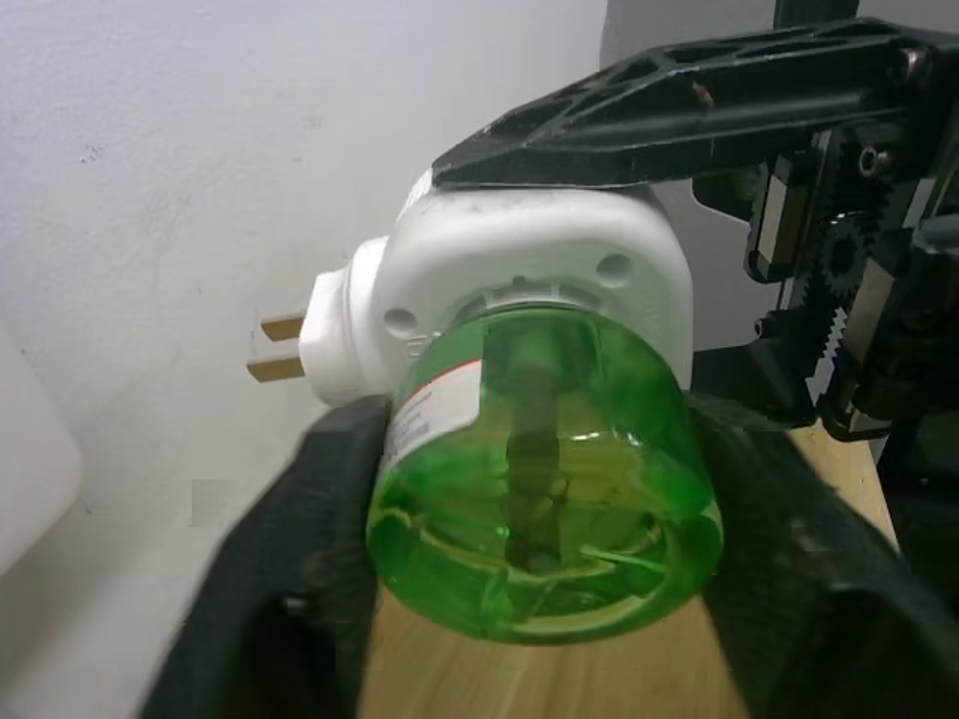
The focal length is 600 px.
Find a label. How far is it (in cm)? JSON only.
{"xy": [444, 405], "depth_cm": 7.3}
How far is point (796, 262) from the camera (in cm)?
11.8
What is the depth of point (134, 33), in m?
0.242
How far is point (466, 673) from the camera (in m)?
0.308
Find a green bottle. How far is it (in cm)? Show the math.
Pixel: (487, 554)
Endpoints: (367, 532), (692, 429)
Span in pixels = √((692 − 367)² + (532 − 429)²) = 341 px
Physical span ≈ 4.2 cm
Depth = focal length × physical span / span in pixels = 600 × 4.2 / 341 = 7.4 cm
